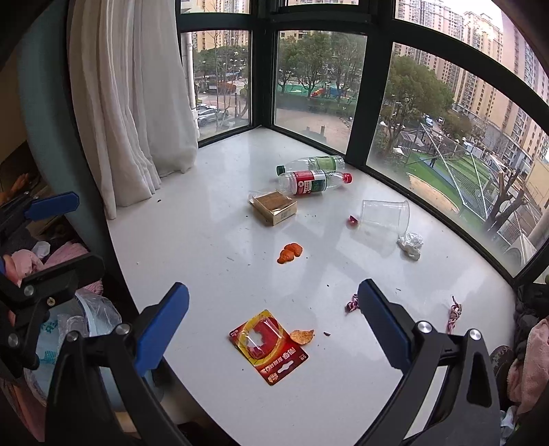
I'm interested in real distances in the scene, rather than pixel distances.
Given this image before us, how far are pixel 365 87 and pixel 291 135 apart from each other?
40.7 centimetres

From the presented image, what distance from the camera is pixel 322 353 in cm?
30.5

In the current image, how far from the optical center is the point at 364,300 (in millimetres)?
101

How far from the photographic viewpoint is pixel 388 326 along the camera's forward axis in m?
0.075

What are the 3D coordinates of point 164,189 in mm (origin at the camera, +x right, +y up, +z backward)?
(-338, 118, -593)

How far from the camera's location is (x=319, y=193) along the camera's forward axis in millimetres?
597

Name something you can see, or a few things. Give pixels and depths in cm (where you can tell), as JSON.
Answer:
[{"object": "crumpled tissue", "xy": [410, 245], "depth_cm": 44.0}, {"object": "orange chip", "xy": [302, 336], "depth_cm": 32.2}, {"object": "red blister card", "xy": [268, 347], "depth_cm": 30.8}, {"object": "plastic bag", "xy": [65, 329]}, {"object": "clear cup", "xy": [386, 213]}, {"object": "brown box", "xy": [275, 206], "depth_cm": 50.0}]

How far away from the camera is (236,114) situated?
83.7 centimetres

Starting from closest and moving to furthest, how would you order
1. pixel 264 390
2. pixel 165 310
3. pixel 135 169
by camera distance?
1. pixel 165 310
2. pixel 264 390
3. pixel 135 169

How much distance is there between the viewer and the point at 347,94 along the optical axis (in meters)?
0.592

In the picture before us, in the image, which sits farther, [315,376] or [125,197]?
[125,197]

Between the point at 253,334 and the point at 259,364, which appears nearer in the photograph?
the point at 259,364

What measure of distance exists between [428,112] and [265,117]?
70.9cm

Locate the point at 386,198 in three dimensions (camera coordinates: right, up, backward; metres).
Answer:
(0.368, 0.093, -0.602)

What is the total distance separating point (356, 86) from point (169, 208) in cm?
70.7

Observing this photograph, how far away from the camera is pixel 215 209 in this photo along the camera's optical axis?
0.537 m

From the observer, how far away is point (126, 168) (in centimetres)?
45.3

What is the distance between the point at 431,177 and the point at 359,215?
1.007ft
